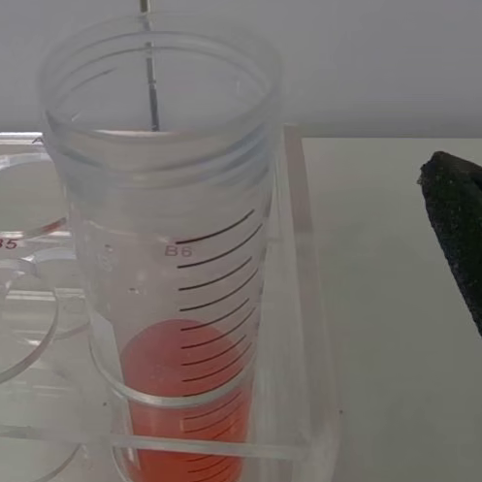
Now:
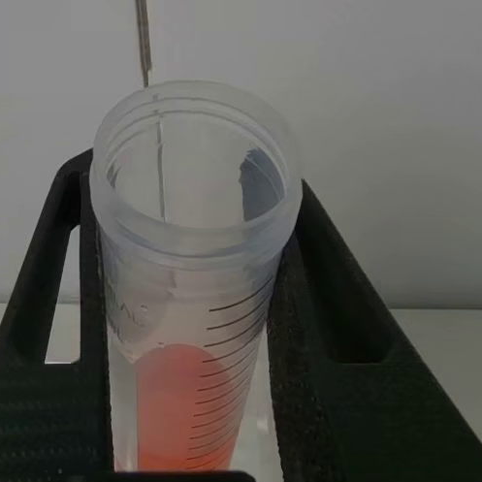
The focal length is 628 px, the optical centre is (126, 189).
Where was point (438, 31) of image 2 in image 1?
out of view
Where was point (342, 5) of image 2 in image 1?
out of view
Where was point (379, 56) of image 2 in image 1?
out of view
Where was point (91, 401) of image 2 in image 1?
on the gripper
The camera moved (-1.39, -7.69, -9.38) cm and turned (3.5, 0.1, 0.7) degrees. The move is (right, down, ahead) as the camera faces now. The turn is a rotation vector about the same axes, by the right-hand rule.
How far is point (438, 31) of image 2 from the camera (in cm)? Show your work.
In image 1: out of view, so can't triangulate
Estimated depth: about 26.7 cm
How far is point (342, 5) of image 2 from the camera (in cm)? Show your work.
In image 1: out of view, so can't triangulate
Estimated depth: about 26.4 cm
